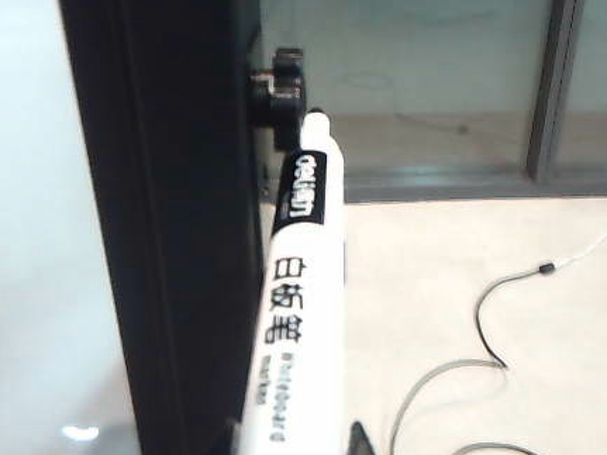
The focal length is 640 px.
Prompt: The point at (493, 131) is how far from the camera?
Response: Roughly 188.0 centimetres

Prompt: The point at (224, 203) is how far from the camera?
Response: Roughly 13.5 centimetres

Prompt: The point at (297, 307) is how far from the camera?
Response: Roughly 10.5 centimetres

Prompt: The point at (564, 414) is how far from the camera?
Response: Roughly 120.0 centimetres

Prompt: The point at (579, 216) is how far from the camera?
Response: Roughly 180.5 centimetres

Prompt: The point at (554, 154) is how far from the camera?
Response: Roughly 187.5 centimetres

